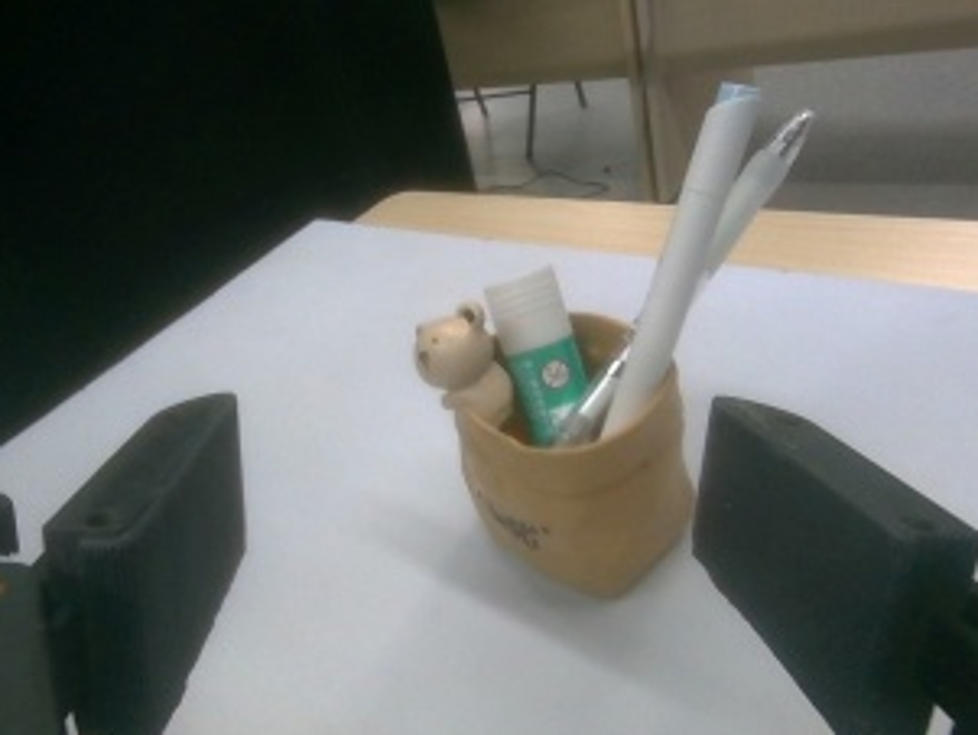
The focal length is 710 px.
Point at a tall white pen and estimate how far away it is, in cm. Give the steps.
Position in the image: (729, 121)
Opposite edges: (623, 427), (741, 86)
Size in the image = √((741 − 623)² + (427 − 86)²) = 361 px
Actual size ≈ 9.9 cm
Distance from the camera = focal length × actual size / size in the image = 710 × 9.9 / 361 = 19.5 cm
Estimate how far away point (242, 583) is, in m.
0.32
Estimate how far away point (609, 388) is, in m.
0.23
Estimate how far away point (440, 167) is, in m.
1.43
